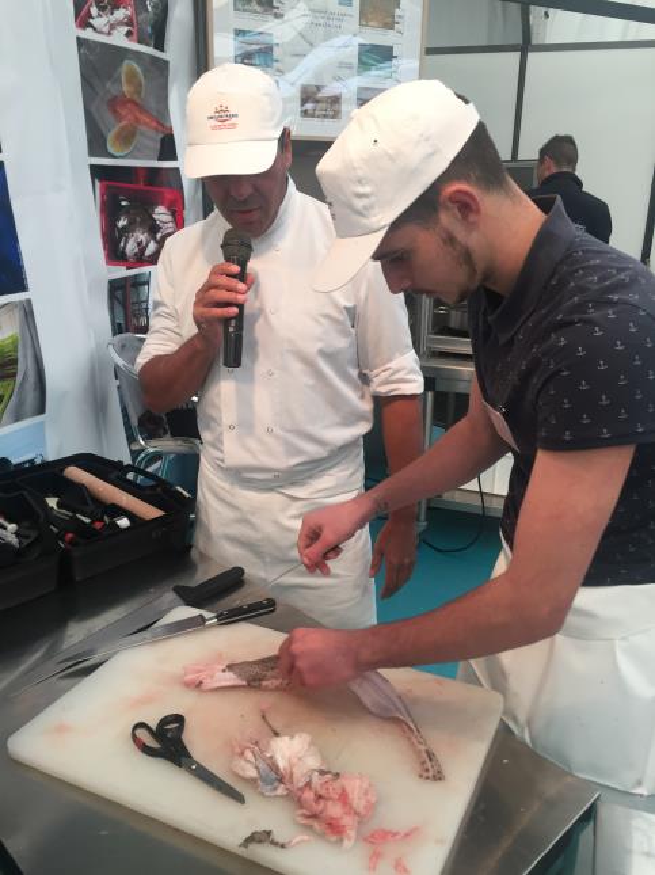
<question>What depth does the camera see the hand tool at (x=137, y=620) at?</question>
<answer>1.38 m</answer>
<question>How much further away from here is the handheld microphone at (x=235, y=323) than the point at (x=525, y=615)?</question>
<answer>0.41 m</answer>
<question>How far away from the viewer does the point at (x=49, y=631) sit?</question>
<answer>1.37 m</answer>
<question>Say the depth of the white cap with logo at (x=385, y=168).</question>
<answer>1.11 m</answer>
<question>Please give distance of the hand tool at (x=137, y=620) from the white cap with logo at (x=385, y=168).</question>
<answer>0.70 m</answer>
